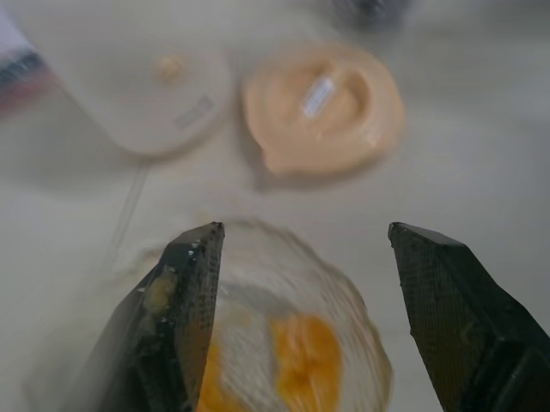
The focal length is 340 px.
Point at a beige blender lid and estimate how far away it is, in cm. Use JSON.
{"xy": [323, 106], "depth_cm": 28.7}
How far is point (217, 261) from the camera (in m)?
0.099
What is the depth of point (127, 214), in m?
0.297
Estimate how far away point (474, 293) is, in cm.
6.4
